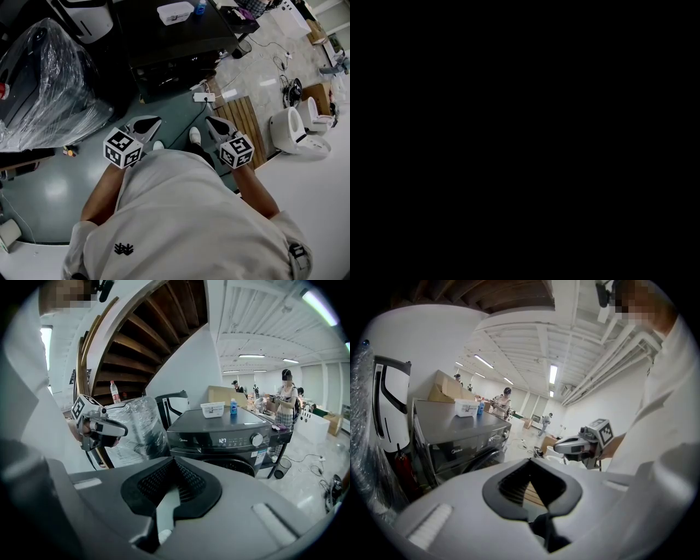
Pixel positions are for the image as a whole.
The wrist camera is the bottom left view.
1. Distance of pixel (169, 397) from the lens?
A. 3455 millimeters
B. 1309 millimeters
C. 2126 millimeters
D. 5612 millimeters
B
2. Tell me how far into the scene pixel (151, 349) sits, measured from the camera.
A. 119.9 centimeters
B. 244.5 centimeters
A
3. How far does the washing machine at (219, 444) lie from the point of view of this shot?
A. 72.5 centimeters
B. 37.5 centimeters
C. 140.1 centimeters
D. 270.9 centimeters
B
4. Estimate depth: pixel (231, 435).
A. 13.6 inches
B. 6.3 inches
A
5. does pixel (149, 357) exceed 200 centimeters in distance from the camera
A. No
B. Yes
A
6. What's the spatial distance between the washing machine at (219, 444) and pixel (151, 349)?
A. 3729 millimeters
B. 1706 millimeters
B
